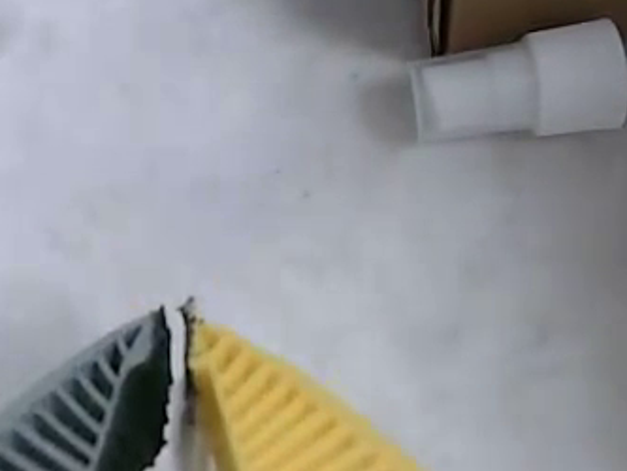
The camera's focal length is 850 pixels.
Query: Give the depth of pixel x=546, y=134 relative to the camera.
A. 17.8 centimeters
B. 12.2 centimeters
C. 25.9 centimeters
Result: A. 17.8 centimeters
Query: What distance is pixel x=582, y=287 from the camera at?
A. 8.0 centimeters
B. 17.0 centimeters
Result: B. 17.0 centimeters
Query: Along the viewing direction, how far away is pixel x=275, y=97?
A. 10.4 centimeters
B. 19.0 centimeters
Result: B. 19.0 centimeters
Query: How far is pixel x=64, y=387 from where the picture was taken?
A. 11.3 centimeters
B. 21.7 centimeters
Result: A. 11.3 centimeters
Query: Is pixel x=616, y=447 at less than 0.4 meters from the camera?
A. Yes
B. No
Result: A. Yes
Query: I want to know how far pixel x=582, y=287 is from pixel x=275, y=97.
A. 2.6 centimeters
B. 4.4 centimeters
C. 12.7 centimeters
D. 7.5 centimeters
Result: D. 7.5 centimeters
